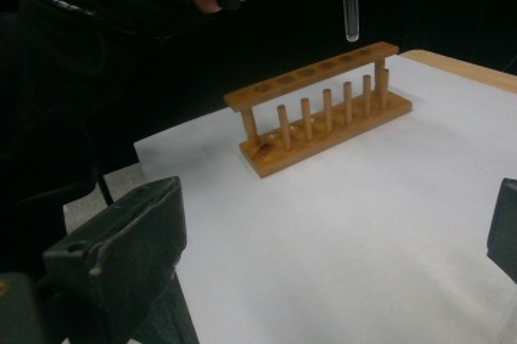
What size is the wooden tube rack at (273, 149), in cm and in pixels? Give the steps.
True span: about 19.8 cm
Edge pixels: (247, 134), (389, 85)
Apparent span = sqrt((389 - 247)^2 + (134 - 85)^2) = 150 px
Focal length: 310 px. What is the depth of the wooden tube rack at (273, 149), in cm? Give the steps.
Depth = focal length * true span / apparent span = 310 * 19.8 / 150 = 40.9 cm
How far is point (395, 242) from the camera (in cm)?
27.8
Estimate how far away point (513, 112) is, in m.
0.41
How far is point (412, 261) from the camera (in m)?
0.26
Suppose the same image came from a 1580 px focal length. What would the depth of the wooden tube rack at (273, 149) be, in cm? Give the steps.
Depth = focal length * true span / apparent span = 1580 * 19.8 / 150 = 208.6 cm
